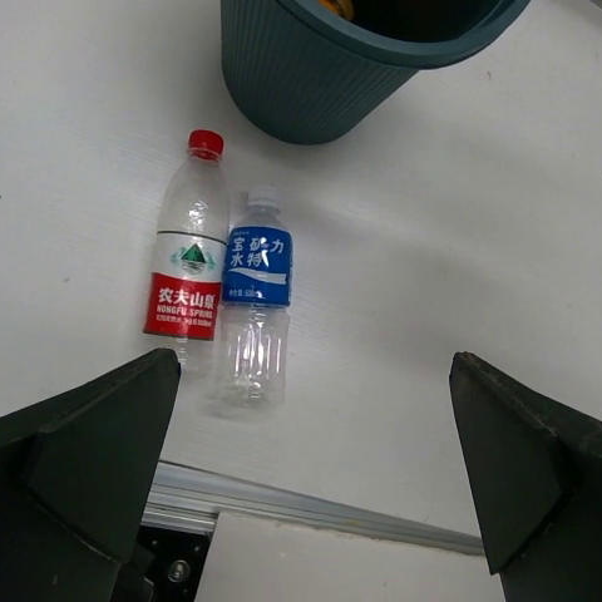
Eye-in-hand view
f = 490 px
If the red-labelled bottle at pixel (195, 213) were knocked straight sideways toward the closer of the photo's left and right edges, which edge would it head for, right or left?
Left
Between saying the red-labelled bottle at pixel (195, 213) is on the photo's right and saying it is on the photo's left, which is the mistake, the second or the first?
The first
